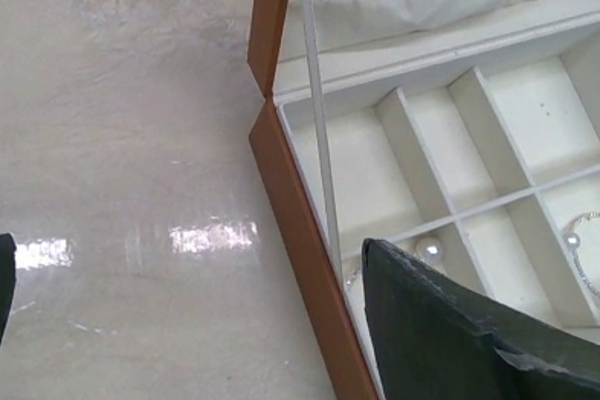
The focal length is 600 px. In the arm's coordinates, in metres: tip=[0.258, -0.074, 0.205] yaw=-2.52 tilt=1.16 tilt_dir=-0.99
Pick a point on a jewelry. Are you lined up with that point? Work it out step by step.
Jewelry: pixel (570, 237)
Where the gripper would land, going straight down: (166, 304)
Error right in the picture ≈ 0.245 m
Error up in the picture ≈ 0.040 m
Picture right, in the arm's axes = (cos(yaw), sin(yaw)) = (cos(-2.52), sin(-2.52)) = (-0.813, -0.582)
Picture up, in the arm's axes = (-sin(yaw), cos(yaw)) = (0.582, -0.813)
Move = error right × picture right + error up × picture up = 0.245 × (-0.813, -0.582) + 0.040 × (0.582, -0.813) = (-0.176, -0.175) m
Goal = tip + move = (0.258, -0.074) + (-0.176, -0.175) = (0.082, -0.249) m
Length of the move = √((-0.176)² + (-0.175)²) = 0.248 m
Lined up (within 0.02 m)? 0.248 ≥ 0.02, so no
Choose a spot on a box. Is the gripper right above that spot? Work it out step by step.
Box: pixel (461, 89)
Where the gripper would land, going straight down: (166, 304)
Error right in the picture ≈ 0.177 m
Error up in the picture ≈ 0.128 m
Picture right, in the arm's axes = (cos(yaw), sin(yaw)) = (cos(-2.52), sin(-2.52)) = (-0.813, -0.582)
Picture up, in the arm's axes = (-sin(yaw), cos(yaw)) = (0.582, -0.813)
Move = error right × picture right + error up × picture up = 0.177 × (-0.813, -0.582) + 0.128 × (0.582, -0.813) = (-0.069, -0.207) m
Goal = tip + move = (0.258, -0.074) + (-0.069, -0.207) = (0.189, -0.281) m
Length of the move = √((-0.069)² + (-0.207)²) = 0.218 m
Lined up (within 0.02 m)? 0.218 ≥ 0.02, so no
